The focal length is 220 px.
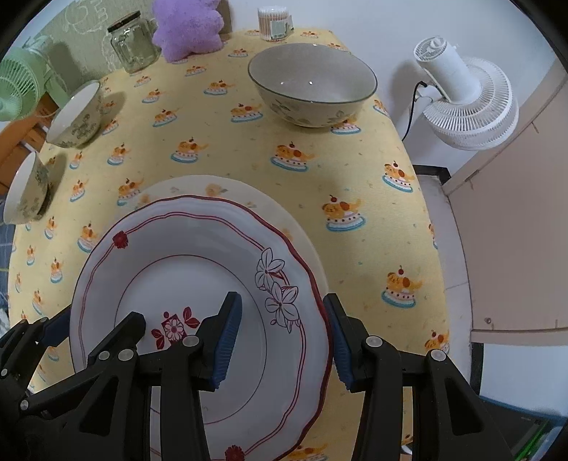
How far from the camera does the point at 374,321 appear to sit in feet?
0.554

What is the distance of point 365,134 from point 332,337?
0.226m

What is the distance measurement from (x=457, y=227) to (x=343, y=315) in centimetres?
128.9

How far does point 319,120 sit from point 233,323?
0.178 meters

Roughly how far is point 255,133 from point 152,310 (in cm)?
19.9

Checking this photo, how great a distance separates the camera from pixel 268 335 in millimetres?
113

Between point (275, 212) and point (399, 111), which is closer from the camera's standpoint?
point (275, 212)

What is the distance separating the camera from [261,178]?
210 millimetres

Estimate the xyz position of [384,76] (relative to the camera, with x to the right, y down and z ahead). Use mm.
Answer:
(289, -447, 480)

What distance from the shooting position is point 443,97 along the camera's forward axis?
34.9cm

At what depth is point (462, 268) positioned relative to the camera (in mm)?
907

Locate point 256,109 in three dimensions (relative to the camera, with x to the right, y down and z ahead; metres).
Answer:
(-0.033, -0.148, 0.241)

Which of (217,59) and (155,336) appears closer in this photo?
(155,336)

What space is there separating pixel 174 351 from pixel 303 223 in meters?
0.152

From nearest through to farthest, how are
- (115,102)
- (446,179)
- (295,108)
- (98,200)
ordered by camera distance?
(295,108) → (98,200) → (115,102) → (446,179)

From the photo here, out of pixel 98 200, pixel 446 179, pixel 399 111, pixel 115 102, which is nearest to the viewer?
pixel 98 200

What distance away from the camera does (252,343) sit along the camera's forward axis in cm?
11.6

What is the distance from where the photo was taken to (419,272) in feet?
0.598

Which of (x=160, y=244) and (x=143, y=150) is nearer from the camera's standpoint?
(x=160, y=244)

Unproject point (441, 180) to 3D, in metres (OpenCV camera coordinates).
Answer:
(0.915, -0.306, 1.043)

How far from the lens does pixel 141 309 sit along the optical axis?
124 millimetres

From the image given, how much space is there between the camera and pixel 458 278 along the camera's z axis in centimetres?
89.1

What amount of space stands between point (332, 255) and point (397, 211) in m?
0.084
